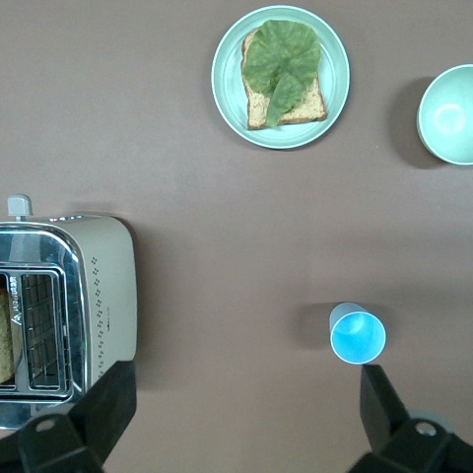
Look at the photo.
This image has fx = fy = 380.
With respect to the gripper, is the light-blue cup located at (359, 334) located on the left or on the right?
right
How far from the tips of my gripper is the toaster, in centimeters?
~34.9cm
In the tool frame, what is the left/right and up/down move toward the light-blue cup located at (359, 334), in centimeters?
right by 14.1cm; down by 11.7cm
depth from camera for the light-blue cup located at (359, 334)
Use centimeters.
~58.1cm
